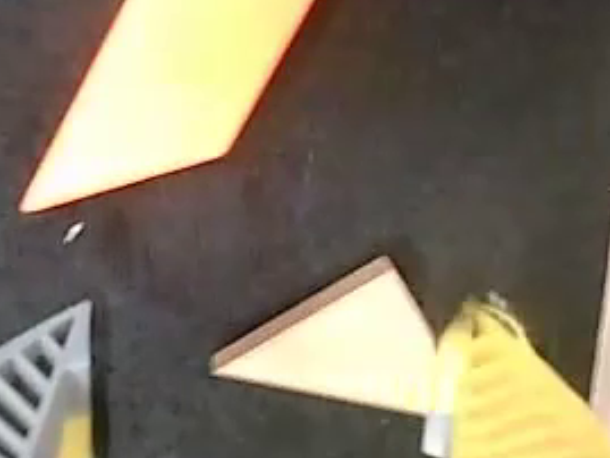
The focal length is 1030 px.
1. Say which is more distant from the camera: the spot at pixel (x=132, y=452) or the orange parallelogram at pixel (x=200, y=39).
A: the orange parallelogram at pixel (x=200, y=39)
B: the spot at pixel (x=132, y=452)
B
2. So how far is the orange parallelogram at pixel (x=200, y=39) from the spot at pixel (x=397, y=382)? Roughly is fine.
3 in
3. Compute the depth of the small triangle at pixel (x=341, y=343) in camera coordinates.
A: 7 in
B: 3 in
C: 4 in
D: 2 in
A
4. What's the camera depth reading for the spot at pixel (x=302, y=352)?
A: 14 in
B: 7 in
B
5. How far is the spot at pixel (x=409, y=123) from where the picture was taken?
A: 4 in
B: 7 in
B
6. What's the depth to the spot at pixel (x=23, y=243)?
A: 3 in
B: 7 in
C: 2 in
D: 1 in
B
